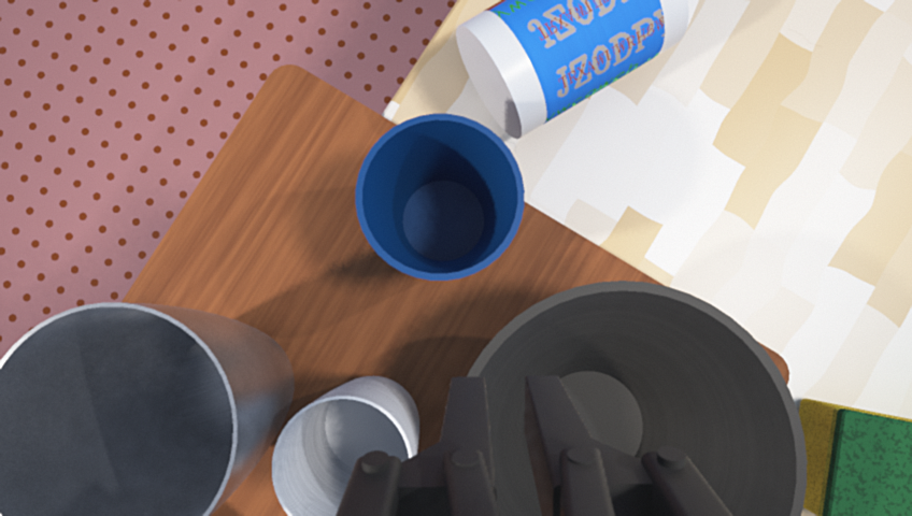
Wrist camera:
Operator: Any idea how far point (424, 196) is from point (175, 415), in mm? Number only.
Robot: 181
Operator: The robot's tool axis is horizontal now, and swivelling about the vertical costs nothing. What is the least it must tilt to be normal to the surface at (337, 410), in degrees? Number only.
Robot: 90
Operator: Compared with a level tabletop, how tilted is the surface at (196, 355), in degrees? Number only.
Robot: 0
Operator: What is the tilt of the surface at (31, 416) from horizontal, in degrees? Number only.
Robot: 87
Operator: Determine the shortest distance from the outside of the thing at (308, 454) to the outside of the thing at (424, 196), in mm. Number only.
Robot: 55
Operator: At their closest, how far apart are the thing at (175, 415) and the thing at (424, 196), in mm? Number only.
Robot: 67
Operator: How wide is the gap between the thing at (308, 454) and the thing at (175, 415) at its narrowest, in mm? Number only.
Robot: 5
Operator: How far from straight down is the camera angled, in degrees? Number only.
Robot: 4
